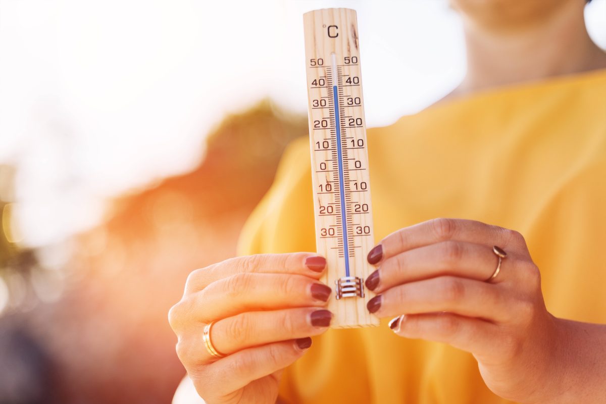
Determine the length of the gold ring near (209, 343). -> ~1.9 cm
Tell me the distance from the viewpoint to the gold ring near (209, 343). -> ~40.8 cm
